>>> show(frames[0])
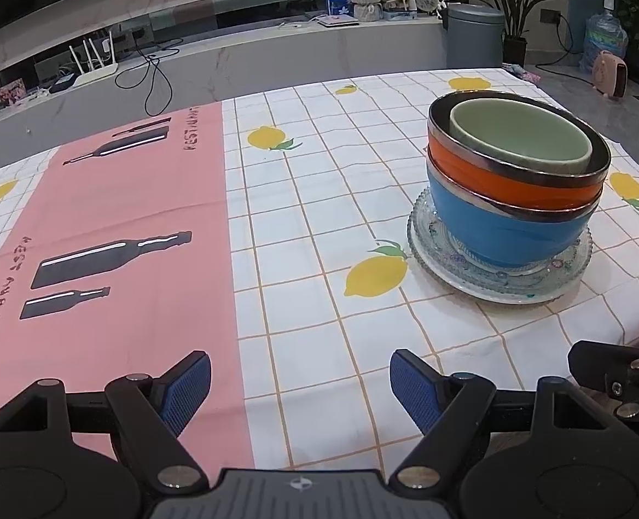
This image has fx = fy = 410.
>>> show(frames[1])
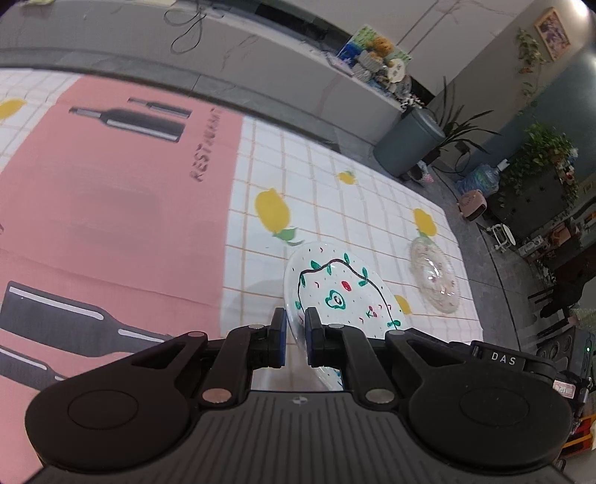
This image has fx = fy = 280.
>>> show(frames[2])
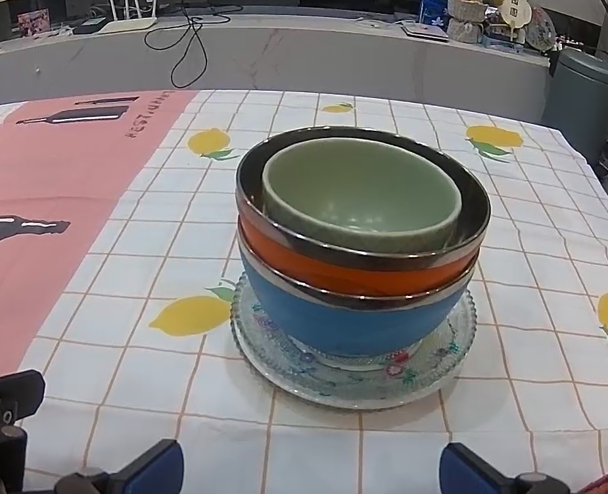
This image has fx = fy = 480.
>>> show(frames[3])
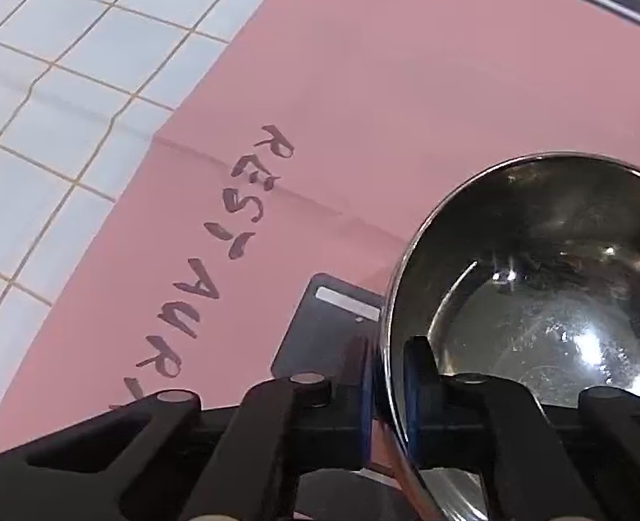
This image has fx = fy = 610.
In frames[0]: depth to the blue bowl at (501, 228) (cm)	22.6
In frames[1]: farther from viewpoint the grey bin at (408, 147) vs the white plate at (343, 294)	grey bin
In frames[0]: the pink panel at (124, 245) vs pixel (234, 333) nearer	pixel (234, 333)
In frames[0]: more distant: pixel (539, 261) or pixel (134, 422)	pixel (539, 261)
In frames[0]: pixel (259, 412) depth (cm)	23.2
